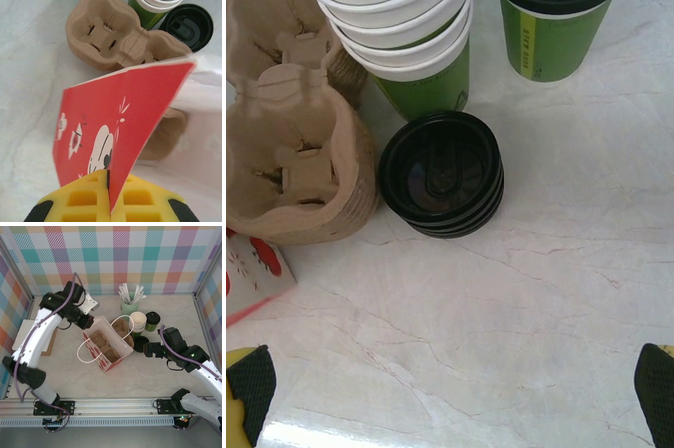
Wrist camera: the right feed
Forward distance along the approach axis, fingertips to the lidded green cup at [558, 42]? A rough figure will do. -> About 22 cm
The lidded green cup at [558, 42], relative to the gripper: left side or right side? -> Right
